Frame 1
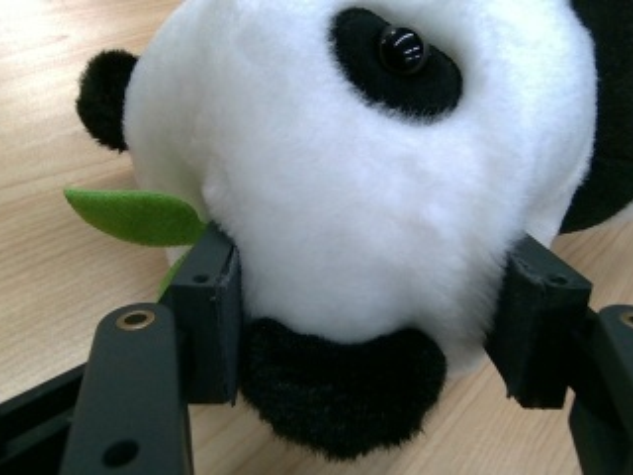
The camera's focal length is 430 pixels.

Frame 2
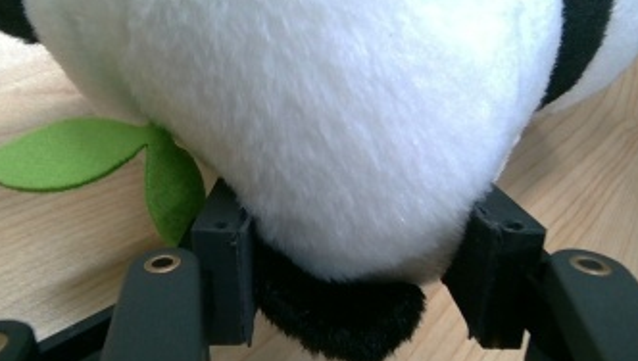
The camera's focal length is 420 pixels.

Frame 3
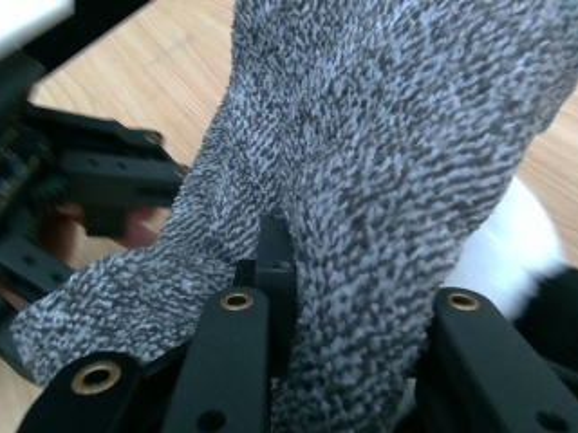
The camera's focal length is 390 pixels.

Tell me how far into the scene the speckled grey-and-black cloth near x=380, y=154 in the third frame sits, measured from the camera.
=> Around 75 millimetres.
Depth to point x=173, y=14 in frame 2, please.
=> Around 82 millimetres.
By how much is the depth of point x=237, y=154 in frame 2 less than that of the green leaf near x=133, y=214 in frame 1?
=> 27 millimetres.
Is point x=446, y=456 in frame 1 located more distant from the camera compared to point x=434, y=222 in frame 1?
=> Yes.
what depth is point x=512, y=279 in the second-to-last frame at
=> Around 75 millimetres.
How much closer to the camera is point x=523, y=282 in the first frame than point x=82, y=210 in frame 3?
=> 87 millimetres.
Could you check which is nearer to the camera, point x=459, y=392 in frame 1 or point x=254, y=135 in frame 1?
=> Point x=254, y=135 in frame 1.
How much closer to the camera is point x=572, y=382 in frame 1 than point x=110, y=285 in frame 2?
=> 43 millimetres.
